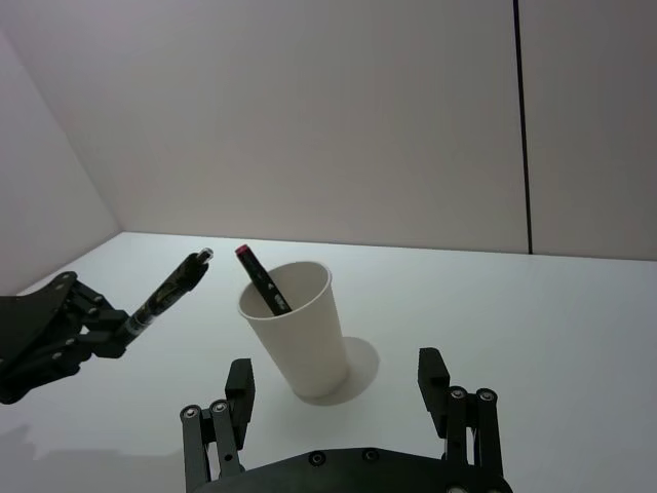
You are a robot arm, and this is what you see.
depth to the spot at pixel (411, 425) (centimeters):
34.1
the spot at pixel (360, 115) depth from viewpoint (centimeters):
49.4
dist the spot at pixel (326, 68) to the spot at pixel (431, 24) (centimeters):
13.5
the spot at pixel (507, 214) depth estimate (centimeters):
46.2
